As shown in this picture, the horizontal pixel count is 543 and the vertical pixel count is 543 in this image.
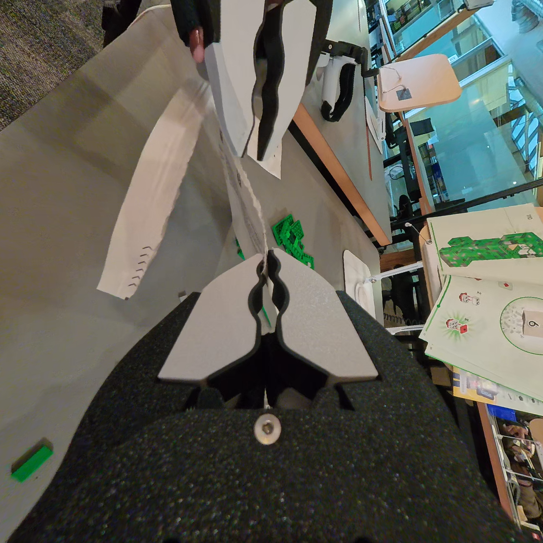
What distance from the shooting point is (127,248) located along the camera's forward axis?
16.9 cm

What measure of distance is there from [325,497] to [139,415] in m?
0.045

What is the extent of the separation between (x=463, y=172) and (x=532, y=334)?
5923mm

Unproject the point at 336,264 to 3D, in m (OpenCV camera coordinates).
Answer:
(0.147, -0.016, 0.514)

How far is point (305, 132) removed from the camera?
1.567ft

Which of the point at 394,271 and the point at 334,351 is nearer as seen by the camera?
the point at 334,351

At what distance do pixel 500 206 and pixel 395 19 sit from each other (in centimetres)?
430.6

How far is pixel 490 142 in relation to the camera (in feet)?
14.689

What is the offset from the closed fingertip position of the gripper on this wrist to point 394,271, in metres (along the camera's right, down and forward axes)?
(0.306, 0.010, 0.419)

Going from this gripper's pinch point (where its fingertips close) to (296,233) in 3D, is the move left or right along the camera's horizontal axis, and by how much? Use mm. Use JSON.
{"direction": "right", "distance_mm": 45}

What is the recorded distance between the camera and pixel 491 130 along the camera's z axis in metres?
4.530

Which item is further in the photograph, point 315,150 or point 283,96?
point 315,150

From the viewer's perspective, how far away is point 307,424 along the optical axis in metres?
0.051

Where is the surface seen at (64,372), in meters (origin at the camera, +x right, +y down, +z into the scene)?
(-0.142, 0.069, 0.156)

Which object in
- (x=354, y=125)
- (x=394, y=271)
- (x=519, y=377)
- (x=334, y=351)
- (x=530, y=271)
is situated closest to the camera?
(x=334, y=351)

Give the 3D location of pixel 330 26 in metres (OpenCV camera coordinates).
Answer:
(0.199, -0.823, 0.764)

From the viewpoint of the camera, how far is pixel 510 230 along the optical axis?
446 mm

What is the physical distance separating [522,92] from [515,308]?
6989 millimetres

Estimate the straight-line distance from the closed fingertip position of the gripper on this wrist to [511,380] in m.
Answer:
0.437

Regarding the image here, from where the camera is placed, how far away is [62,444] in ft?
0.486

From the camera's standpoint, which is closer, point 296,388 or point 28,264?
point 296,388

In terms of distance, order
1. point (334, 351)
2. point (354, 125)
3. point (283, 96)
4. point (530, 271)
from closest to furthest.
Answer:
point (334, 351), point (283, 96), point (530, 271), point (354, 125)

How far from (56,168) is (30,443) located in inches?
7.44

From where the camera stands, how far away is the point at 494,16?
477.1cm

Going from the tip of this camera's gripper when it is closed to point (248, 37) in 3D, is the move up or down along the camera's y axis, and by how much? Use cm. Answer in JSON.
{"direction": "up", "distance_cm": 11.8}

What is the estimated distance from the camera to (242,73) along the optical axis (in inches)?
5.08

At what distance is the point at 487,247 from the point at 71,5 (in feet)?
5.363
